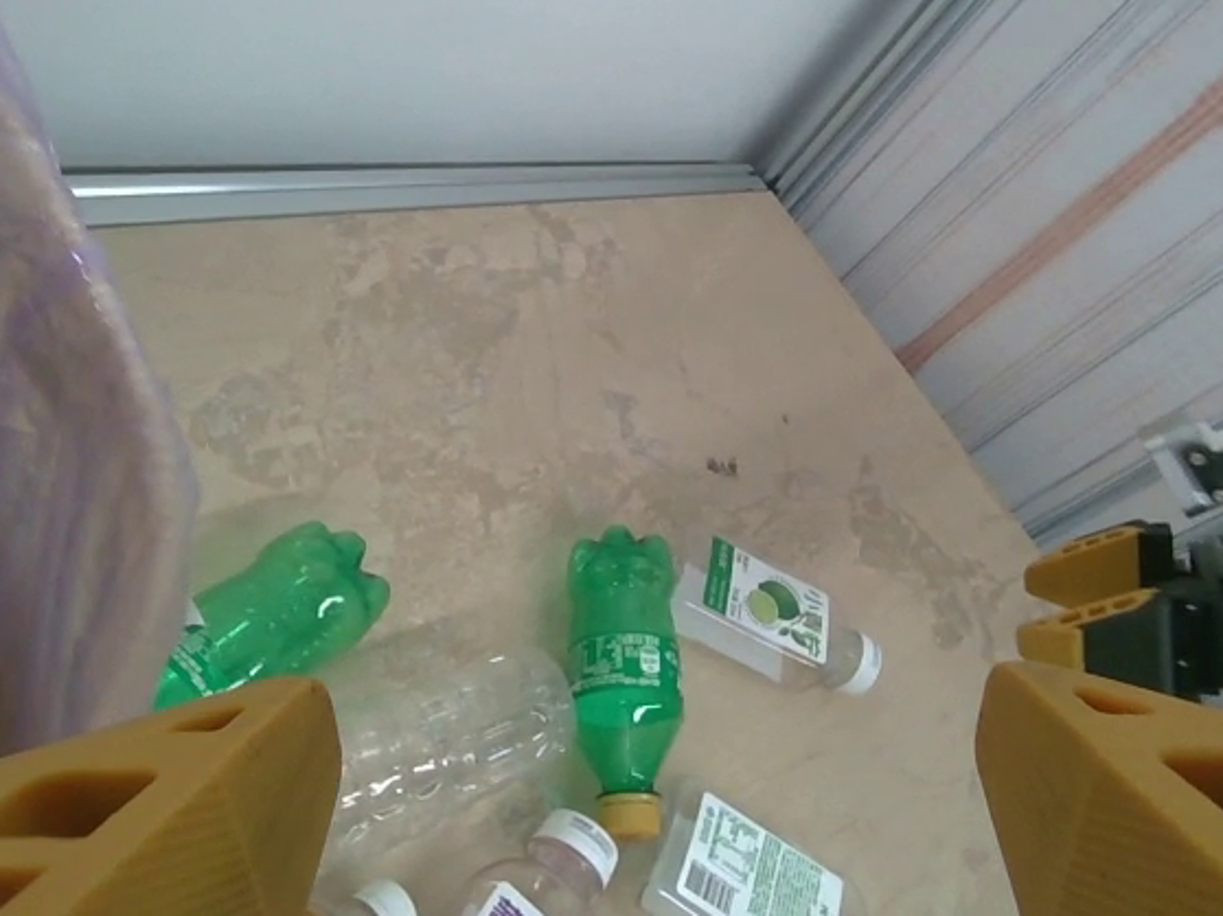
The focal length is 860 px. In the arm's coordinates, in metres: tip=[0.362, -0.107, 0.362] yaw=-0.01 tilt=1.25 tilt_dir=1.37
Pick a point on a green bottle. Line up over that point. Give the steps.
Green bottle: at (619, 649)
Where the gripper would land: below the picture
Error right in the picture ≈ 0.147 m
Error up in the picture ≈ 0.164 m
Picture right, in the arm's axes = (cos(yaw), sin(yaw)) = (cos(-0.01), sin(-0.01)) = (1.000, -0.010)
Picture up, in the arm's axes = (-sin(yaw), cos(yaw)) = (0.010, 1.000)
Move = error right * picture right + error up * picture up = 0.147 * (1.000, -0.010) + 0.164 * (0.010, 1.000) = (0.149, 0.163) m
New position = tip + move = (0.362, -0.107) + (0.149, 0.163) = (0.511, 0.056) m
Distance to move = sqrt(0.149^2 + 0.163^2) = 0.221 m
Already lined up (within 0.02 m)? 0.221 >= 0.02, so no
